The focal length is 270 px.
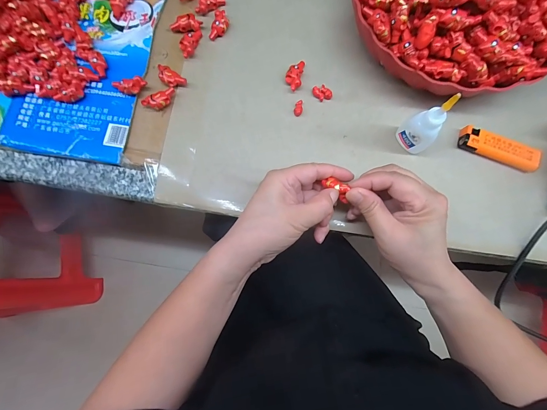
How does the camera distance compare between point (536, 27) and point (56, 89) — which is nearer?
point (536, 27)

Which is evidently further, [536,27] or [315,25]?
[315,25]

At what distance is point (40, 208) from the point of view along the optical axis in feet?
2.612

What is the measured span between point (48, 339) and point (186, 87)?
1.351m

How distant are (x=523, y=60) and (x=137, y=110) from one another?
0.401m

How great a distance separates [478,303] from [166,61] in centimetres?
41.8

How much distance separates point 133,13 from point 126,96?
0.377 ft

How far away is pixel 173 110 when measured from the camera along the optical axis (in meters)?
0.311

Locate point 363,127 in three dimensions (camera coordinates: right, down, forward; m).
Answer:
(0.100, -0.086, 0.296)

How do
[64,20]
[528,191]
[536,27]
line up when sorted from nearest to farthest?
[536,27], [528,191], [64,20]

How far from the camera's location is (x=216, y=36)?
325 millimetres

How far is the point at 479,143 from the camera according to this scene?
0.277 metres

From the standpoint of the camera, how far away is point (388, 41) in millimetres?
267

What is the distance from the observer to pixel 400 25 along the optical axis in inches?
9.97

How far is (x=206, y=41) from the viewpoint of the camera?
326 mm

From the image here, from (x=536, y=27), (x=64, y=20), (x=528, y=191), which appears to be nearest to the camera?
(x=536, y=27)

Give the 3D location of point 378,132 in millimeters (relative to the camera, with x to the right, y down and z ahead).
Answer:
(116, -80, 294)

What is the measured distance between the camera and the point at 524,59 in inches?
10.02

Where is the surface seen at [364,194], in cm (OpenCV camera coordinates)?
(8.1, -1.0, 23.8)

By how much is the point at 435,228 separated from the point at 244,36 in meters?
0.300

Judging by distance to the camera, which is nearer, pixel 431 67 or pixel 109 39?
pixel 431 67

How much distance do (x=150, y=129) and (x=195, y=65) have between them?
0.315ft

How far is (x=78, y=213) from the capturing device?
2.962 feet
